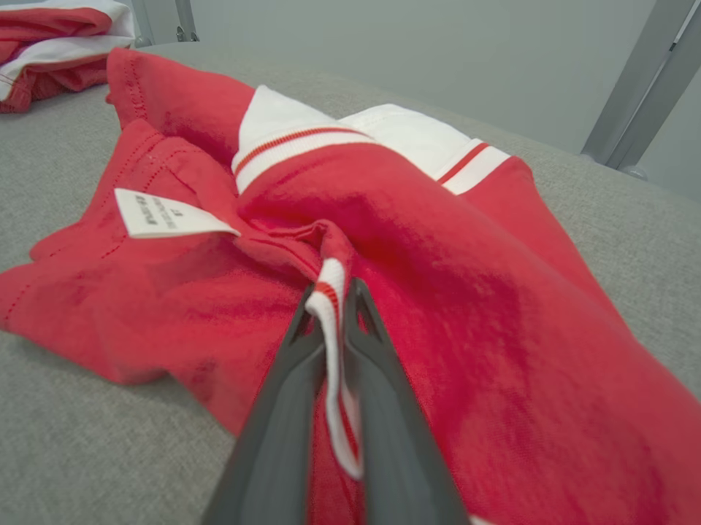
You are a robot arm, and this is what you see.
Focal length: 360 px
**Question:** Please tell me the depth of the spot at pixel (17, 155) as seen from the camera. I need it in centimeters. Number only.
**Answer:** 21.4

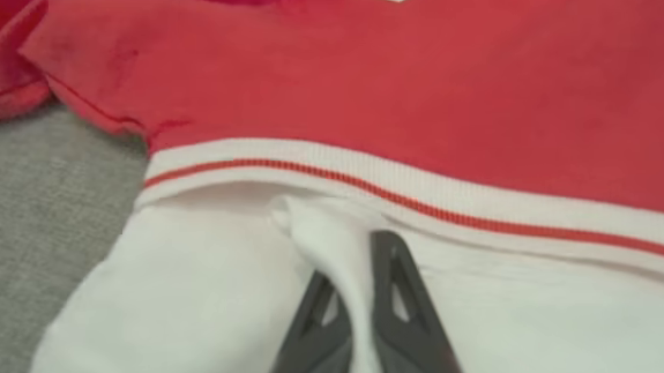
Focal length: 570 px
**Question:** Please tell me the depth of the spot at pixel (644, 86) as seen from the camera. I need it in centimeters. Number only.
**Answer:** 13.7

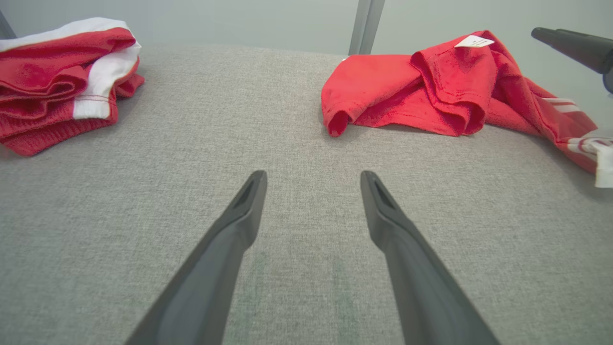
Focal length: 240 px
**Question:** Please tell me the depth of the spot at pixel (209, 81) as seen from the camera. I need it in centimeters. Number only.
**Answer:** 27.0

